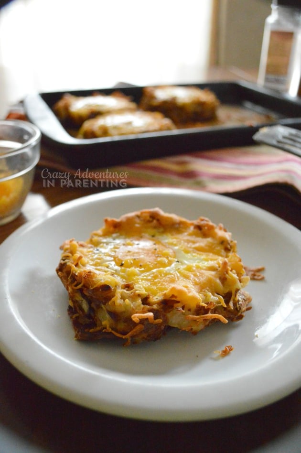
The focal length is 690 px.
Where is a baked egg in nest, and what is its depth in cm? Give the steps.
Position in the image: (152, 277)
Opposite edges: (63, 284), (244, 270)
Apparent span = √((244 - 63)² + (284 - 270)²) = 182 px
True span ≈ 10.8 cm
Distance = focal length × true span / apparent span = 690 × 10.8 / 182 = 40.9 cm
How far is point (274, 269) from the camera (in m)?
0.46
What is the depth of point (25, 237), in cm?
46.7
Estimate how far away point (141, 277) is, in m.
0.41
